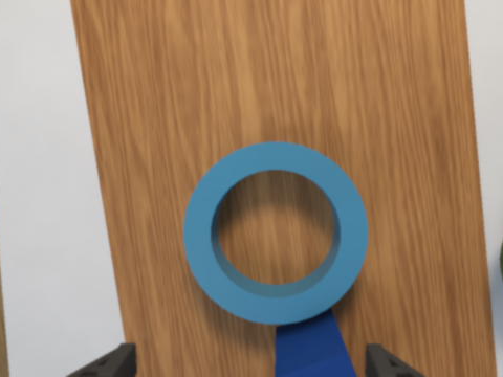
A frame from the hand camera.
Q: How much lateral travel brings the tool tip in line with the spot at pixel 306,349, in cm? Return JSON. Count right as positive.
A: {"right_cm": 2.4}
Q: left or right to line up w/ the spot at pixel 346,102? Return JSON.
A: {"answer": "right"}
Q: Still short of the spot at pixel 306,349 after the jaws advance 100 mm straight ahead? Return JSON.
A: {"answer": false}
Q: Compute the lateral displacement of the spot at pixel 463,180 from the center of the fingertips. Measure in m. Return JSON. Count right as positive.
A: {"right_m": 0.127}
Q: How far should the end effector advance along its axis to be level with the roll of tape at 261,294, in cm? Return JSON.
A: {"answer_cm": 9.7}
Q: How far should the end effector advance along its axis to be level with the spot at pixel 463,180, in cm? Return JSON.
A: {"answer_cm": 12.3}
